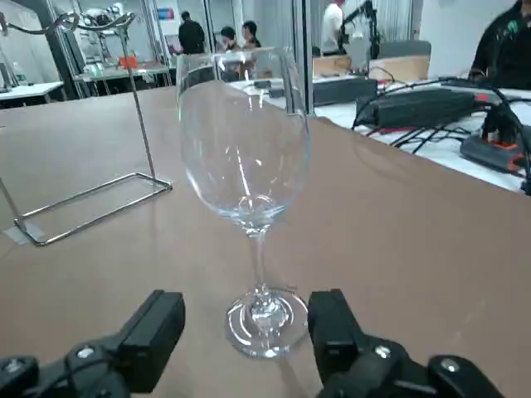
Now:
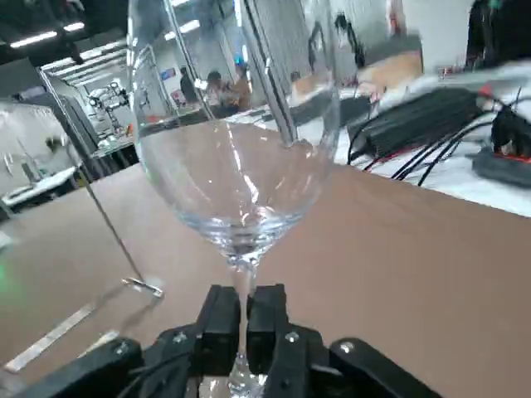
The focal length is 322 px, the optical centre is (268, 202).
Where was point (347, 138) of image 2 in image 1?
[354, 108]
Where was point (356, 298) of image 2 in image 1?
[352, 212]
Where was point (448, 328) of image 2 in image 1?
[423, 237]
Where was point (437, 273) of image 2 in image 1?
[420, 207]
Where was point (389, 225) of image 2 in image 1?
[384, 173]
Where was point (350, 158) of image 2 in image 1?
[355, 124]
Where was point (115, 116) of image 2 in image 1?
[106, 45]
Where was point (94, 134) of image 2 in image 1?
[79, 55]
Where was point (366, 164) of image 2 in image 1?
[367, 132]
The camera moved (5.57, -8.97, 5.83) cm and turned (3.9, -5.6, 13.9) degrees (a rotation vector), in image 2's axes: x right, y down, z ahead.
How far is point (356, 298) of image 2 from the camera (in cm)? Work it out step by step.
Match in image 1: (352, 212)
Lens distortion: small
Corrected for the turn = (352, 212) rotated by (-3.9, 5.6, -13.9) degrees = (389, 209)
Parallax in y = 209 - 298 = -89 px
Pixels from centre = 209 - 202 = 7 px
Depth = (focal length * move down - pixels from centre * move ahead) / parallax = (322 * (-8.97) - 7 * 5.83) / (-89) = (-2888.34 - 40.81) / (-89) = -2929.15 / (-89) = 32.9 cm
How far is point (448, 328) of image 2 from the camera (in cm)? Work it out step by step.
Match in image 1: (423, 237)
Lens distortion: small
Corrected for the turn = (423, 237) rotated by (-3.9, 5.6, -13.9) degrees = (472, 217)
Parallax in y = 217 - 328 = -111 px
Pixels from centre = 217 - 202 = 15 px
Depth = (focal length * move down - pixels from centre * move ahead) / parallax = (322 * (-8.97) - 15 * 5.83) / (-111) = (-2888.34 - 87.45) / (-111) = -2975.79 / (-111) = 26.8 cm
